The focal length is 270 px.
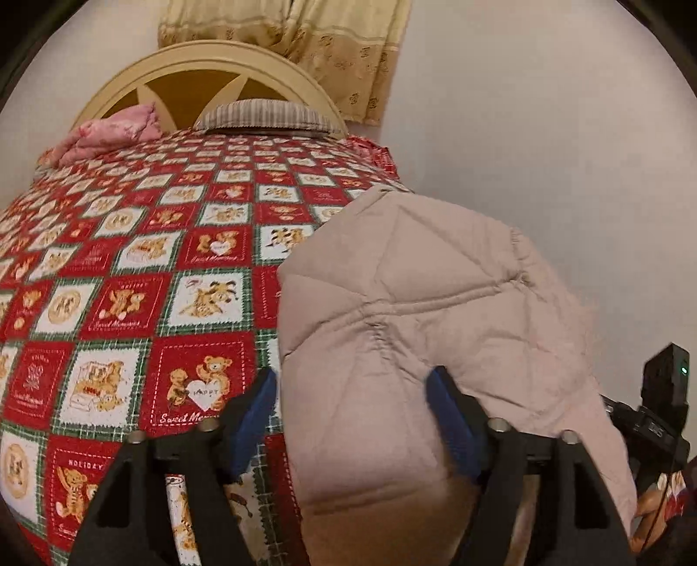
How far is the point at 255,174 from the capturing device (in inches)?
20.18

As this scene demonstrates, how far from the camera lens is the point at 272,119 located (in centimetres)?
90.3

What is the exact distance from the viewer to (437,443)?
8.8 centimetres

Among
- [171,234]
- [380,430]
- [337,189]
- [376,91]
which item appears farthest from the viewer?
[376,91]

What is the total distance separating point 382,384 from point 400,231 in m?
0.088

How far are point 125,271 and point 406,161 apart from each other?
1.827 metres

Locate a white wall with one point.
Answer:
(566,152)

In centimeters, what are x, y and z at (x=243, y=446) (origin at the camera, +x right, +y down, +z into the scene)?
(-3.3, 4.5, 6.9)

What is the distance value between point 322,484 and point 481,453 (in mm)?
62

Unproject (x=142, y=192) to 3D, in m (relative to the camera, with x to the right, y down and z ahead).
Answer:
(-0.397, -0.206, 0.368)

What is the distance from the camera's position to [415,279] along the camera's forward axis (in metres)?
0.131

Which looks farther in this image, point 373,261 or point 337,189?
point 337,189

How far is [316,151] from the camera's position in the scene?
2.669 feet

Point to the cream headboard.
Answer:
(209,70)

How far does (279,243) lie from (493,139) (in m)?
1.385

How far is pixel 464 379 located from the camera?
10.7 centimetres

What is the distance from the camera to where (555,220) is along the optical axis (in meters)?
0.873

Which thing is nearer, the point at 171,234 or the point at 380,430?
the point at 380,430

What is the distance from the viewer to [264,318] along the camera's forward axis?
0.748ft

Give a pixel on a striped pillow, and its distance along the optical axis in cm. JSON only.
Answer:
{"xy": [265, 113], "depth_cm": 88.5}

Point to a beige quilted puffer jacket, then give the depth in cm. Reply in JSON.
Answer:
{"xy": [417, 304], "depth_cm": 12.7}
